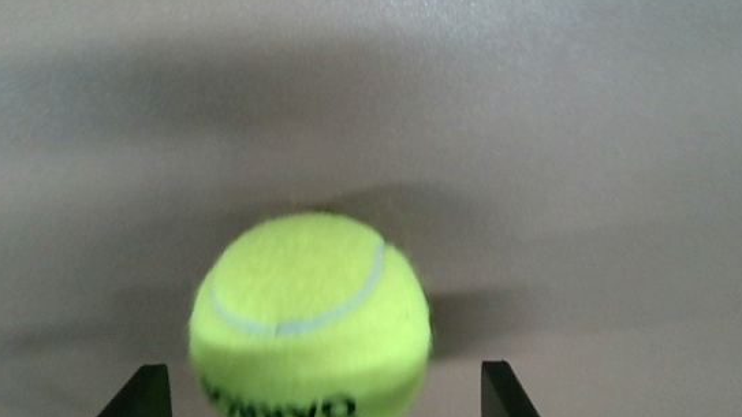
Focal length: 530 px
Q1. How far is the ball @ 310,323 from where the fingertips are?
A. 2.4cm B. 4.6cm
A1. B. 4.6cm

